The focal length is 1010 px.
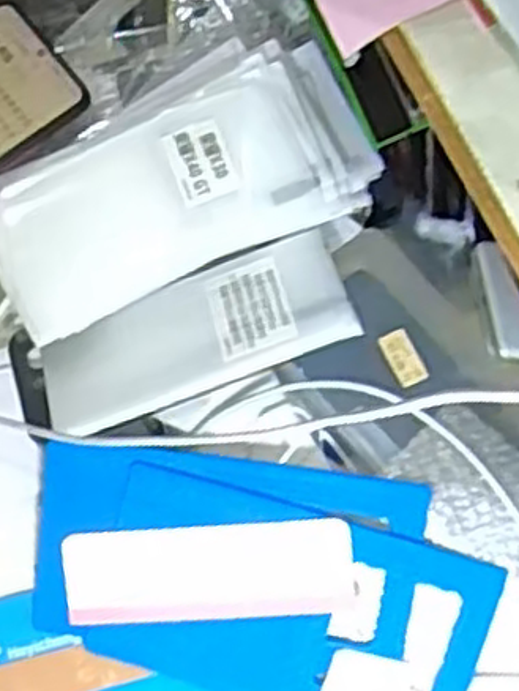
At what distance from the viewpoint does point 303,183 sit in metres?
0.549

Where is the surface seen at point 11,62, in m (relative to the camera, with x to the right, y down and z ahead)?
(-0.134, -0.152, 0.551)

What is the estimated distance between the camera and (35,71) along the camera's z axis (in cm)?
54.6

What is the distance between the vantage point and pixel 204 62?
566mm

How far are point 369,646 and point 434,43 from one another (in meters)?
0.308

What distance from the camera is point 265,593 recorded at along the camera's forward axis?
0.532 metres

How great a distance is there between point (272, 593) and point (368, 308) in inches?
7.32

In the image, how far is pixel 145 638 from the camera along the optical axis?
0.536 metres

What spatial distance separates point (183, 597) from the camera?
1.739 feet

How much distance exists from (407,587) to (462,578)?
0.028m

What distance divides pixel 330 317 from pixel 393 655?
18.2 cm

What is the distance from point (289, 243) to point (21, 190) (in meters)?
0.150

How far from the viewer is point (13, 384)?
57.8 cm

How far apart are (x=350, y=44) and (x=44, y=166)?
0.714 feet

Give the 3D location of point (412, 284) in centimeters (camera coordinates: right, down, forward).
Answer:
(8.8, -3.4, 61.3)

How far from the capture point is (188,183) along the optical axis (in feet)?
1.774

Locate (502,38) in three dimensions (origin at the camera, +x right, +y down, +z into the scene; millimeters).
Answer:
(85, -108, 383)

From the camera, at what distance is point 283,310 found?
1.729 ft
